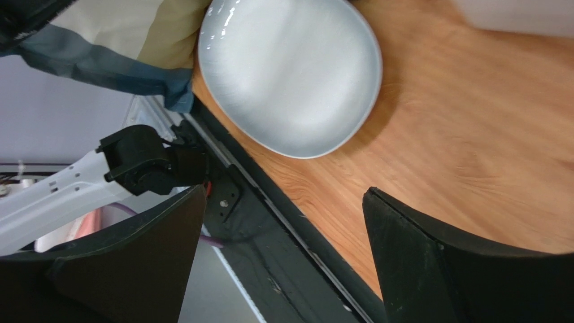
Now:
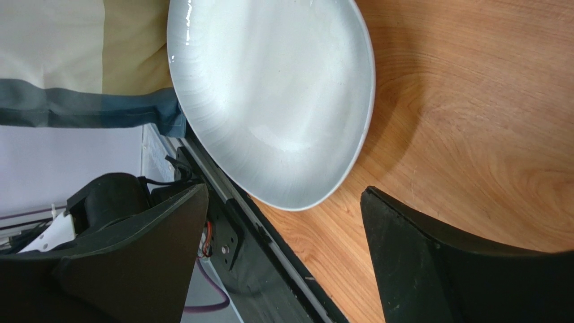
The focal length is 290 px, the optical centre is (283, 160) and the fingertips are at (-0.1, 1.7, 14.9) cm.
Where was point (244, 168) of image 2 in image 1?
[265, 133]
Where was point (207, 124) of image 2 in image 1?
[229, 100]
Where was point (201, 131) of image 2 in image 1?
[224, 104]
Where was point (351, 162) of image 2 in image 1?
[351, 133]
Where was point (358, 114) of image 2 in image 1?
[363, 102]
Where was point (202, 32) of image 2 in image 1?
[234, 30]
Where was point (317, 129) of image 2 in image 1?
[328, 111]
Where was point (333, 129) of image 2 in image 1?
[341, 112]
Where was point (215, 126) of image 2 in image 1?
[236, 102]
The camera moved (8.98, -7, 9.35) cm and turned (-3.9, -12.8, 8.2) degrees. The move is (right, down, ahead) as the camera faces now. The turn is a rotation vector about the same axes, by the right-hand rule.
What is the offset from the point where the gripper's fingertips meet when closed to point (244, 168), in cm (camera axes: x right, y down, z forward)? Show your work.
Match in image 1: (265, 133)
Lens distortion: small
Without the rotation = (265, 133) rotated by (3.9, 12.8, -8.2) degrees = (325, 111)
Parallax in x = 325 − 244 = 81 px
Pixels from centre = 325 − 283 = 42 px
Depth = (focal length × move right − pixels from centre × move ahead) / parallax = (290 × 8.98 − 42 × 9.35) / 81 = (2604.2 − 392.7) / 81 = 2211.5 / 81 = 27.3 cm
Right of the camera = (x − centre x) × depth / focal length = (244 − 283) × 27.3 / 290 = -3.7 cm
Down from the camera = (y − centre y) × depth / focal length = (168 − 160) × 27.3 / 290 = 0.8 cm
From the fingertips = (right, down, depth) − fingertips = (-3.7, 0.8, 27.3) − (-0.1, 1.7, 14.9) = (-3.6, -0.9, 12.4) cm
Would the fingertips close on that exact spot? no
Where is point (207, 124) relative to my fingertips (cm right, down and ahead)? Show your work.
Match in image 1: (229, 100)
Lens distortion: small
Without the rotation = (229, 100) rotated by (3.9, 12.8, -8.2) degrees = (285, 84)
Parallax in x = 285 − 207 = 78 px
Pixels from centre = 285 − 283 = 2 px
Depth = (focal length × move right − pixels from centre × move ahead) / parallax = (290 × 8.98 − 2 × 9.35) / 78 = (2604.2 − 18.7) / 78 = 2585.5 / 78 = 33.1 cm
Right of the camera = (x − centre x) × depth / focal length = (207 − 283) × 33.1 / 290 = -8.7 cm
Down from the camera = (y − centre y) × depth / focal length = (124 − 160) × 33.1 / 290 = -4.1 cm
From the fingertips = (right, down, depth) − fingertips = (-8.7, -4.1, 33.1) − (-0.1, 1.7, 14.9) = (-8.6, -5.8, 18.2) cm
Would the fingertips close on that exact spot? no
